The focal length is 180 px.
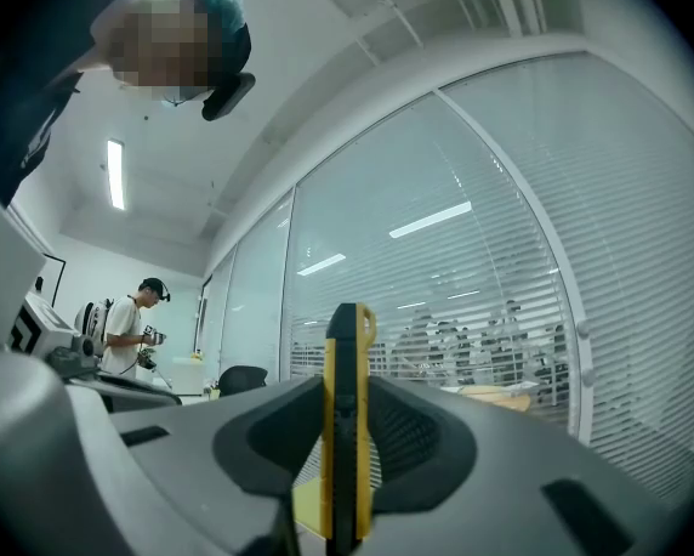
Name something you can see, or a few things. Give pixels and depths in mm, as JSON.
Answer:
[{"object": "utility knife", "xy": [347, 342], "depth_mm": 117}]

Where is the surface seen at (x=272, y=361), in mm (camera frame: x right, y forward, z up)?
(-400, 883, -442)

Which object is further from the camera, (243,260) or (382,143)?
(243,260)

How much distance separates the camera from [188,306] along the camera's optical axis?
2.768 meters

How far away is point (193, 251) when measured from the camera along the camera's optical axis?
118.73 inches

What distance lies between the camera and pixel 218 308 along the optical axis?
1.812 meters

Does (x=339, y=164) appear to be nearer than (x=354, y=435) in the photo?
No

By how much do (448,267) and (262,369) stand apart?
2.883 feet

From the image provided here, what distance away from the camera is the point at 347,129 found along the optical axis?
1.054 meters

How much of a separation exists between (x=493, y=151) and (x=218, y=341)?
236.1 cm

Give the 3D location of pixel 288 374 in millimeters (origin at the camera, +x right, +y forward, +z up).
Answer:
(-286, 797, -466)

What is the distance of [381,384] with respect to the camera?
0.309ft

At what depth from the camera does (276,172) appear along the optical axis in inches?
66.17

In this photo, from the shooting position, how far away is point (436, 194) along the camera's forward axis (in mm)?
560

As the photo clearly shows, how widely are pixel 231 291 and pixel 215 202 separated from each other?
185.7 centimetres

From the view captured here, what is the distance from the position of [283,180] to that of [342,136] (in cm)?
67.5

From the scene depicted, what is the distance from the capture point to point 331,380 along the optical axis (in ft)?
0.344

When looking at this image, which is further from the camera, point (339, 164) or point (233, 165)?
point (233, 165)
